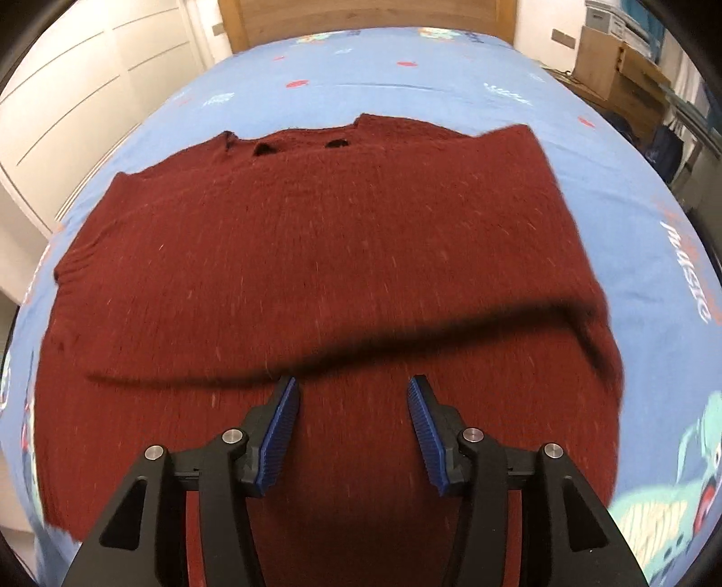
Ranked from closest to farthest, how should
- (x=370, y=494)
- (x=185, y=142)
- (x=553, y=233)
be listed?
(x=370, y=494)
(x=553, y=233)
(x=185, y=142)

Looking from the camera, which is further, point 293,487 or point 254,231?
point 254,231

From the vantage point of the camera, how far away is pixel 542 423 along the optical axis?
102mm

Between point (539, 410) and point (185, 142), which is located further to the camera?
point (185, 142)

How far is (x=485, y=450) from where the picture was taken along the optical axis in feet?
0.221

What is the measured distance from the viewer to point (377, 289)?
0.126 meters

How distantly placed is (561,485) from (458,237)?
0.393 ft

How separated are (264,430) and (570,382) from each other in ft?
0.474

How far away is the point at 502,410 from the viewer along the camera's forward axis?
10.7 centimetres

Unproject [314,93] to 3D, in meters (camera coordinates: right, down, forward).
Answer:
(-0.057, -0.313, 0.311)

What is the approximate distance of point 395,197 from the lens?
14.7 centimetres

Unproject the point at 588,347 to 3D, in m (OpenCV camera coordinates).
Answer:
(0.130, 0.021, 0.111)

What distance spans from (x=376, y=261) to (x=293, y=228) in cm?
5.1

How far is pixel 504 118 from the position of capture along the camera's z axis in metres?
0.244

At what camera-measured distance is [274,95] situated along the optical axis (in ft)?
1.092

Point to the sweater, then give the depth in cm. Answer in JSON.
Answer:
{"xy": [315, 252], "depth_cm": 13.8}

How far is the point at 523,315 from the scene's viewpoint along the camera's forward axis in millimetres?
118

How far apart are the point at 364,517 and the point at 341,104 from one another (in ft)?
1.252
